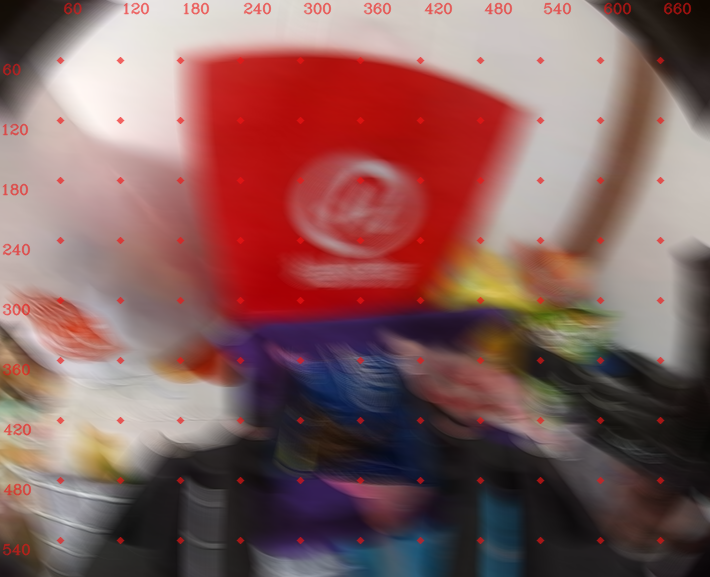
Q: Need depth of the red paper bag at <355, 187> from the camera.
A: 18.2 centimetres
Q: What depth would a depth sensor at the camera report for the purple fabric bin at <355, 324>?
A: 28.4 centimetres
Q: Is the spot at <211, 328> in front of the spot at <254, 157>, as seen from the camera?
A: no
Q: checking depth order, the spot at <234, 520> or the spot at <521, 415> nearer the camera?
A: the spot at <234, 520>
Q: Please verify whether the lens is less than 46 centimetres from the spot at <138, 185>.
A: yes
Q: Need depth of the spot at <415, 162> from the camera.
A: 17.2 centimetres
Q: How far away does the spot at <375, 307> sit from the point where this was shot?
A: 28.6 centimetres
